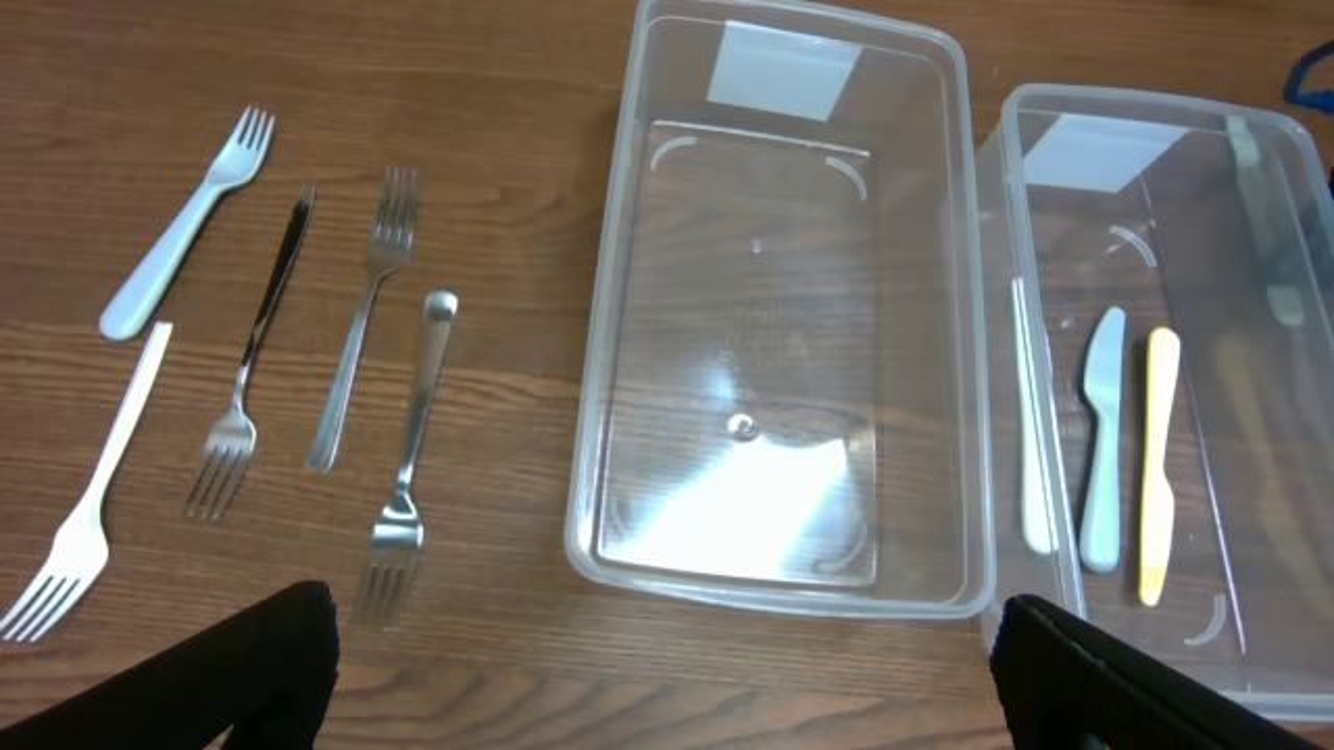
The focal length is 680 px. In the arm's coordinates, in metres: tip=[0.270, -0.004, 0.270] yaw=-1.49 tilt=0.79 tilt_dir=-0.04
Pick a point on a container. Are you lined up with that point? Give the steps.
Container: pixel (780, 492)
Spot straight below the gripper: (603, 609)
Offset right in the picture ~ 0.099 m
Offset up in the picture ~ 0.064 m
Picture right, in the arm's axes = (cos(yaw), sin(yaw)) = (cos(-1.49), sin(-1.49)) = (0.081, -0.997)
Picture up, in the arm's axes = (-sin(yaw), cos(yaw)) = (0.997, 0.081)
Move = offset right * picture right + offset up * picture up = 0.099 * (0.081, -0.997) + 0.064 * (0.997, 0.081) = (0.072, -0.094) m
New position = tip + move = (0.270, -0.004) + (0.072, -0.094) = (0.342, -0.098) m
Distance to move = sqrt(0.072**2 + (-0.094)**2) = 0.118 m
Lined up (within 0.02 m)? 0.118 >= 0.02, so no
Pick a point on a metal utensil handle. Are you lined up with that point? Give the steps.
Metal utensil handle: pixel (442, 303)
Spot straight below the gripper: (603, 609)
Offset right in the picture ~ -0.101 m
Offset up in the picture ~ 0.171 m
Picture right, in the arm's axes = (cos(yaw), sin(yaw)) = (cos(-1.49), sin(-1.49)) = (0.081, -0.997)
Picture up, in the arm's axes = (-sin(yaw), cos(yaw)) = (0.997, 0.081)
Move = offset right * picture right + offset up * picture up = -0.101 * (0.081, -0.997) + 0.171 * (0.997, 0.081) = (0.162, 0.115) m
New position = tip + move = (0.270, -0.004) + (0.162, 0.115) = (0.432, 0.111) m
Distance to move = sqrt(0.162**2 + 0.115**2) = 0.199 m
Lined up (within 0.02 m)? 0.199 >= 0.02, so no
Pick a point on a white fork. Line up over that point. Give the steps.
White fork: pixel (238, 159)
Spot straight below the gripper: (603, 609)
Offset right in the picture ~ -0.232 m
Offset up in the picture ~ 0.259 m
Picture right, in the arm's axes = (cos(yaw), sin(yaw)) = (cos(-1.49), sin(-1.49)) = (0.081, -0.997)
Picture up, in the arm's axes = (-sin(yaw), cos(yaw)) = (0.997, 0.081)
Move = offset right * picture right + offset up * picture up = -0.232 * (0.081, -0.997) + 0.259 * (0.997, 0.081) = (0.239, 0.252) m
New position = tip + move = (0.270, -0.004) + (0.239, 0.252) = (0.509, 0.248) m
Distance to move = sqrt(0.239**2 + 0.252**2) = 0.347 m
Lined up to begin with (within 0.02 m)? 0.347 >= 0.02, so no
